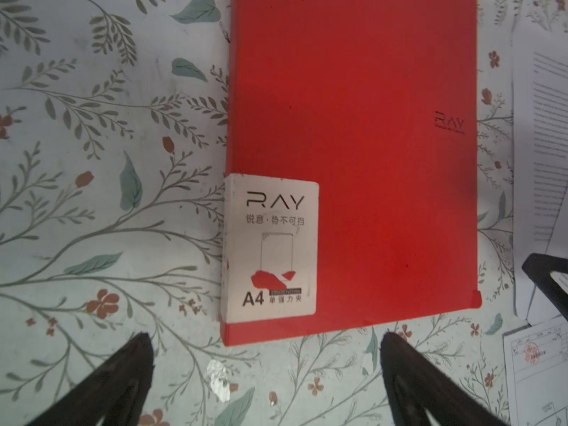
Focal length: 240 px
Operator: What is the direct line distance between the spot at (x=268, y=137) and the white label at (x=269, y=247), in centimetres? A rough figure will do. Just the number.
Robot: 6
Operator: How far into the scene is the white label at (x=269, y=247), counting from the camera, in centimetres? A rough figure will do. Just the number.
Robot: 15
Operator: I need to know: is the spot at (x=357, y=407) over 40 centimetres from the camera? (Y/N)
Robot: N
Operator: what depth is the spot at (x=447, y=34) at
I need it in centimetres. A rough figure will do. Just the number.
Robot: 22
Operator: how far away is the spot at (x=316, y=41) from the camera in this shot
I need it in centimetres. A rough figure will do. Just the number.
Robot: 17
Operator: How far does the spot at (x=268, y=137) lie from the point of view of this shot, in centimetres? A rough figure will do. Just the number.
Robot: 15
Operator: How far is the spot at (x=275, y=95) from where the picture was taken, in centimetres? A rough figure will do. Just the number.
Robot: 15
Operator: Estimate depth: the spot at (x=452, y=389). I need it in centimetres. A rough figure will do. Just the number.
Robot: 7
